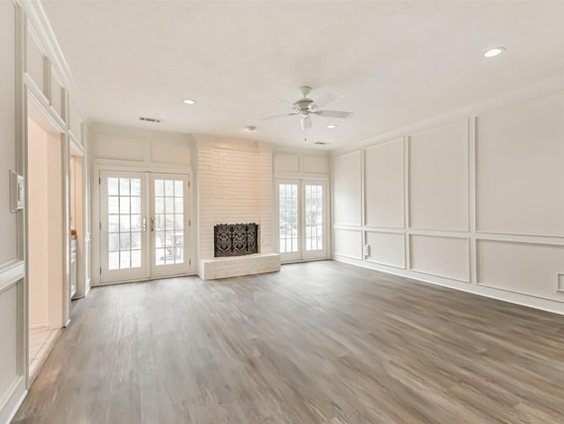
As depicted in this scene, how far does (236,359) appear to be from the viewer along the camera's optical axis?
2.57 m

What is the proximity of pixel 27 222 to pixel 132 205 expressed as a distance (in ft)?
11.3

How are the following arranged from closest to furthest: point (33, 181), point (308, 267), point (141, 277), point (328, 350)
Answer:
point (328, 350) < point (33, 181) < point (141, 277) < point (308, 267)

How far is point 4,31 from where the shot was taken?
1827 mm

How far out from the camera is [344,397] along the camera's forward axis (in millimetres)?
2018

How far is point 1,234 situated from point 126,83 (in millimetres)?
2432

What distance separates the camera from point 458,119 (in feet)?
15.0

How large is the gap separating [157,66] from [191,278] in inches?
152

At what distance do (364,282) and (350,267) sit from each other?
1321 mm

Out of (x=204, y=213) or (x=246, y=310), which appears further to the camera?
(x=204, y=213)

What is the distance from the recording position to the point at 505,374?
225cm

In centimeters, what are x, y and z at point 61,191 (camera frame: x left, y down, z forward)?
(242, -23, 323)

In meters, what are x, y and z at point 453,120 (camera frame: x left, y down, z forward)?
(-2.80, -1.48, 4.66)

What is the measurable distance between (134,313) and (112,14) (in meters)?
3.28

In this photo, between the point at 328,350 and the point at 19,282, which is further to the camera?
the point at 328,350

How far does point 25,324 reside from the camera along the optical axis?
2.07 meters

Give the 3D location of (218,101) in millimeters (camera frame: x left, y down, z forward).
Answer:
(893, -1556, 4105)

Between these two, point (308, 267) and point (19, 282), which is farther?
point (308, 267)

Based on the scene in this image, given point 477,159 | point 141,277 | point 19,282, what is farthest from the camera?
point 141,277

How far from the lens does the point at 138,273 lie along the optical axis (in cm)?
551

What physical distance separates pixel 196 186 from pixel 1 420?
14.8 feet

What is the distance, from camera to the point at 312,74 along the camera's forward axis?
329cm

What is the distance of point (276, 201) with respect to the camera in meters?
6.95
